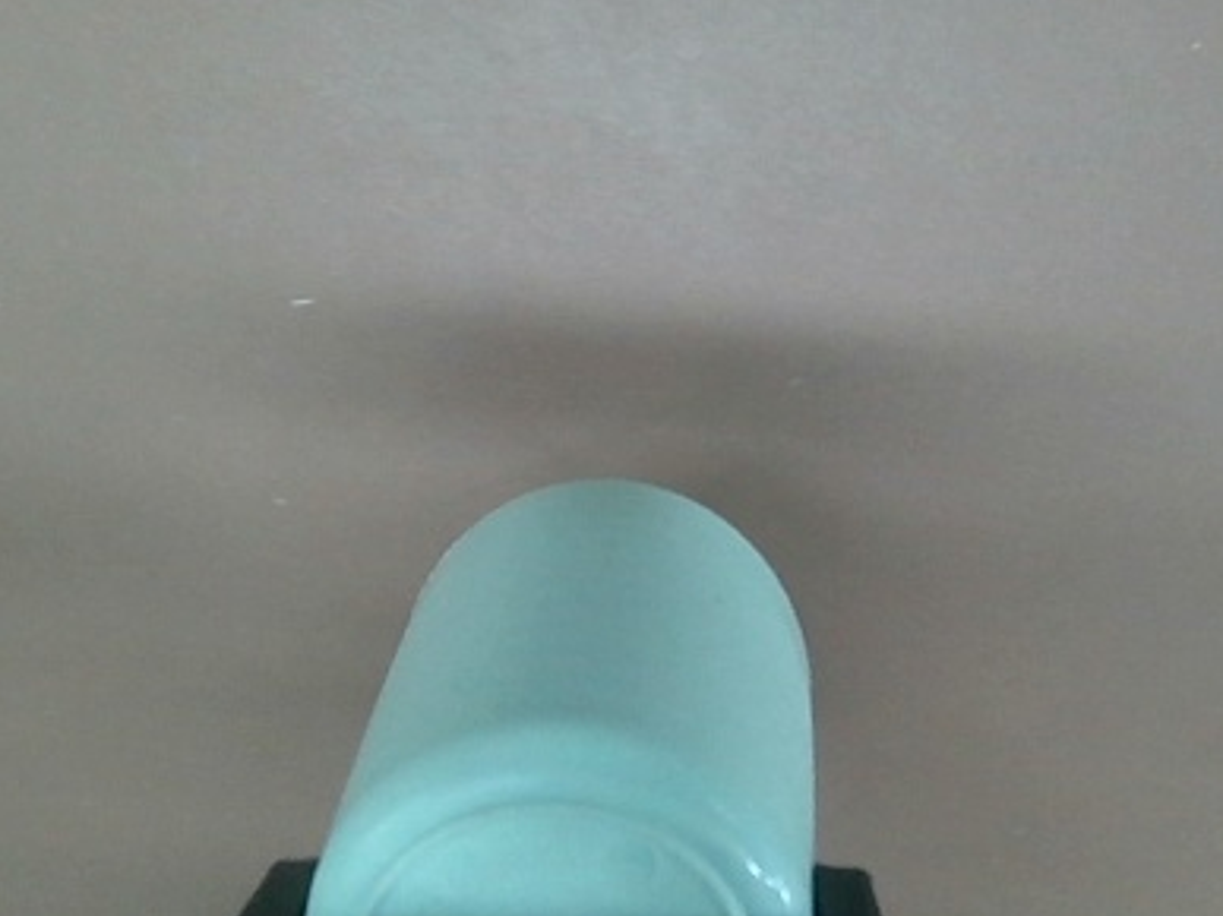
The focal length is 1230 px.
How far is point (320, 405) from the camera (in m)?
0.349
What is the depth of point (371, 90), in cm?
33.0
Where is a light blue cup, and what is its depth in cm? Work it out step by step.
Location: (564, 895)
Edges: (333, 828), (809, 845)
Size in the image = √((809 - 333)² + (845 - 828)²) = 476 px
True size ≈ 5.3 cm
Depth = focal length · true size / size in the image = 1230 · 5.3 / 476 = 13.7 cm
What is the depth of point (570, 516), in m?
0.194
